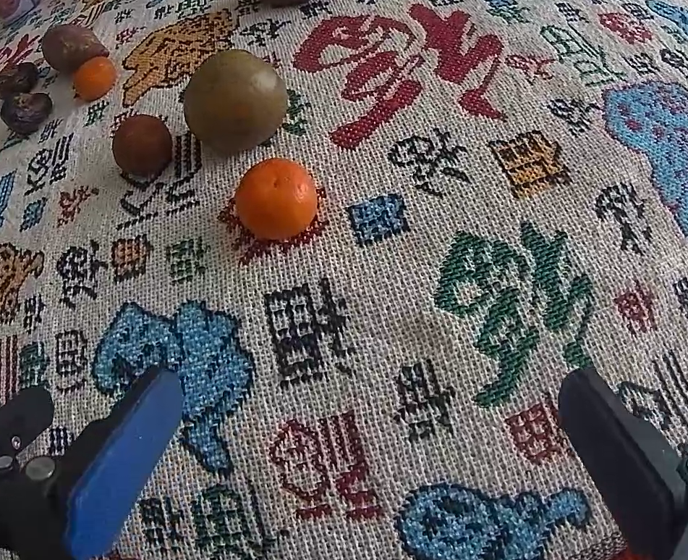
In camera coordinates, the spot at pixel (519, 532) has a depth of 123 millimetres.
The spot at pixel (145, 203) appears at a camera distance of 209 millimetres.
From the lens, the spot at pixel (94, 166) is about 232 millimetres away.
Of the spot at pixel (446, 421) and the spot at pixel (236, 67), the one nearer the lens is the spot at pixel (446, 421).
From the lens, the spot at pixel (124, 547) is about 136 millimetres away.
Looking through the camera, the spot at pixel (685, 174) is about 173 millimetres away.
